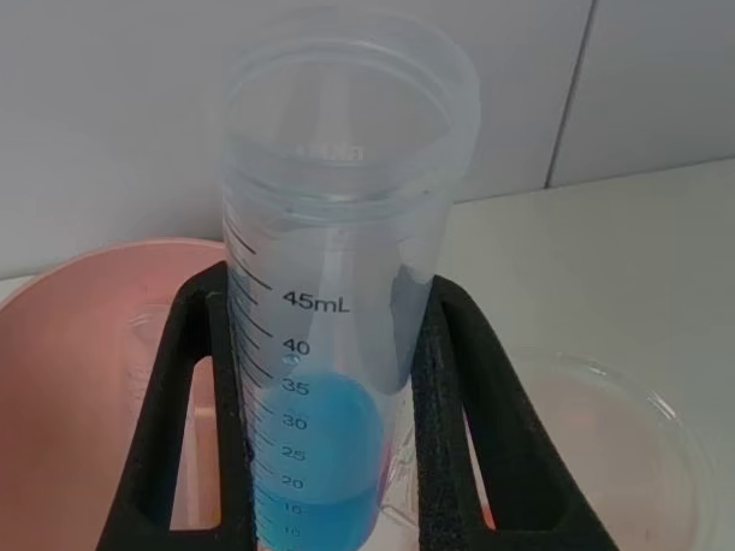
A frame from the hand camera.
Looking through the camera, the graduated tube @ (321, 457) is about 4.9 in away.
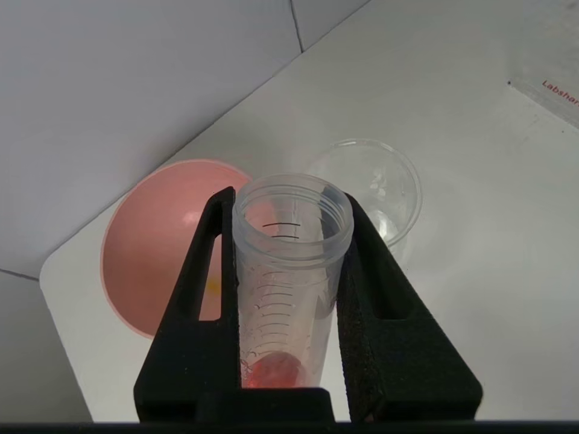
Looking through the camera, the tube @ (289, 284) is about 4.0 in away.
